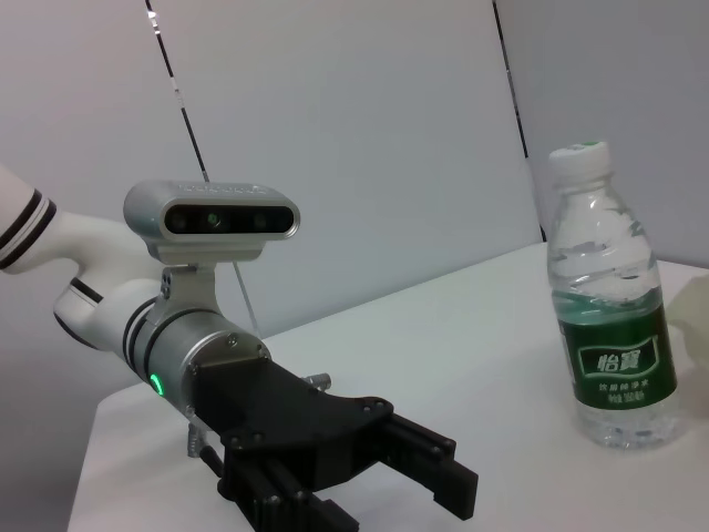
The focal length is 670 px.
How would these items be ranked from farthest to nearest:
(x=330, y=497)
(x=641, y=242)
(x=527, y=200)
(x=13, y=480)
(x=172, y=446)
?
(x=527, y=200), (x=13, y=480), (x=172, y=446), (x=330, y=497), (x=641, y=242)

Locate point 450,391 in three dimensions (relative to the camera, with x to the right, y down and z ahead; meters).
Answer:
(0.071, 0.100, 0.541)

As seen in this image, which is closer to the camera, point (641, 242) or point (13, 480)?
point (641, 242)

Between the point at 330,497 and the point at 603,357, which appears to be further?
the point at 330,497

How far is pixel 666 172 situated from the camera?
2.196 ft

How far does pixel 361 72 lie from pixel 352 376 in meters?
0.393

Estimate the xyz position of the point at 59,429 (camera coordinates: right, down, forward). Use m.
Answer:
(-0.354, 0.189, 0.792)

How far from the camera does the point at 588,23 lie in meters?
0.703

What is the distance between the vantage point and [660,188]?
26.92 inches

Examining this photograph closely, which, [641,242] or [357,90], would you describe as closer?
[641,242]

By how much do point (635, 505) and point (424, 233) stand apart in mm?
559

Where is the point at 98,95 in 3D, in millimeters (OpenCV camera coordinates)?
(-293, -191, 751)

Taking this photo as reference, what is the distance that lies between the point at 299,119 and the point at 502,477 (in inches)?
21.03

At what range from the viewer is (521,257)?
0.869 m

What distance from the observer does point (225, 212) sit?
34.0 centimetres

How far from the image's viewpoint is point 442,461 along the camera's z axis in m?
0.286

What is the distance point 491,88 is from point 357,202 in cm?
22.9

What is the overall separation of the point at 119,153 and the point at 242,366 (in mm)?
503

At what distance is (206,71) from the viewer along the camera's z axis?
77.9cm

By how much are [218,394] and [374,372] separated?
12.37 inches

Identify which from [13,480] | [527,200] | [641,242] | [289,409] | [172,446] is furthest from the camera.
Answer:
[527,200]

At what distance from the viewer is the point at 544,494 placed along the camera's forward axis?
381 mm

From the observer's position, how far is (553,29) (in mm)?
761
